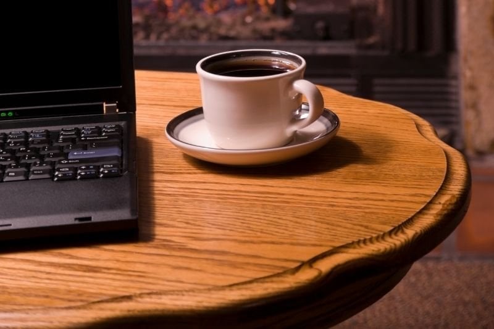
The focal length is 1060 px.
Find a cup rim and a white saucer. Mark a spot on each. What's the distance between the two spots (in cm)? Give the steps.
Cup rim: at (247, 78), depth: about 86.6 cm
White saucer: at (208, 151), depth: about 88.5 cm
Gap in the image plane: about 6.8 cm
Depth gap = 88.5 - 86.6 = 1.9 cm
Total distance = sqrt(gap in the image plane^2 + depth gap^2) = sqrt(6.8^2 + 1.9^2) = 7.1 cm
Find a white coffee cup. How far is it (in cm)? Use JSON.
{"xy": [256, 97], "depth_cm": 87.5}
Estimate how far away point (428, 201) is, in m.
0.838
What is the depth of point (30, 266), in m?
0.770
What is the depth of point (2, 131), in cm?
94.6
